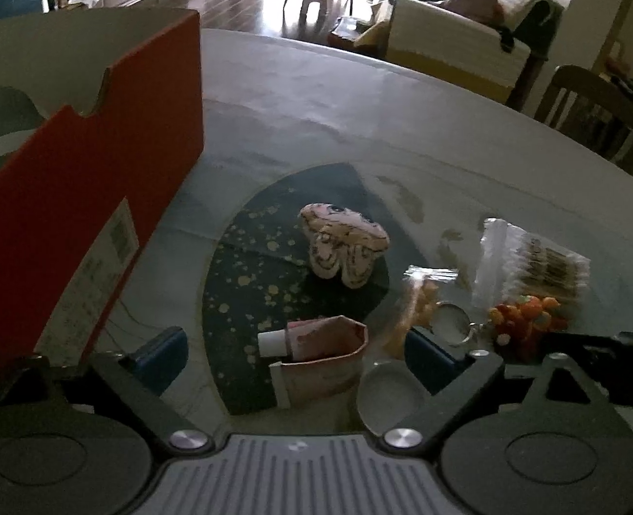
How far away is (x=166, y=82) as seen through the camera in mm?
165

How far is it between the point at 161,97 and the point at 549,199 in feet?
1.110

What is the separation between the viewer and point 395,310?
0.663 ft

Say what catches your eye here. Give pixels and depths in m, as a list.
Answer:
- tube [315, 343]: 0.162 m
- tabletop [349, 123]: 0.306 m

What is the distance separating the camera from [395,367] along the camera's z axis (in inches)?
6.95

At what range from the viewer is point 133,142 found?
0.502 feet

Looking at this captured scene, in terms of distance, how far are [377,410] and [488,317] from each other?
94 mm

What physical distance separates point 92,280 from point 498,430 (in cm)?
16.5

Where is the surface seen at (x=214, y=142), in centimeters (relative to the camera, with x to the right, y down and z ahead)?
(-7.8, -8.8, 26.3)

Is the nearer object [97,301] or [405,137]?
[97,301]

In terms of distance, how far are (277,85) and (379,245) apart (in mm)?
219

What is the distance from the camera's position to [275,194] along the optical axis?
24.0 cm

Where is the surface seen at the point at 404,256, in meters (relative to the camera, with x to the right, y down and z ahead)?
(0.056, 0.000, 0.227)

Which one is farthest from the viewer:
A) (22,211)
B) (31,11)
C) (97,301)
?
(31,11)

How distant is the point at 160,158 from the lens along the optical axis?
0.617 ft

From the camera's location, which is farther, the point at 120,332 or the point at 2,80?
the point at 2,80

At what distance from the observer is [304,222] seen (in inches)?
7.93

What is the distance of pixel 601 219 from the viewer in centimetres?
30.8
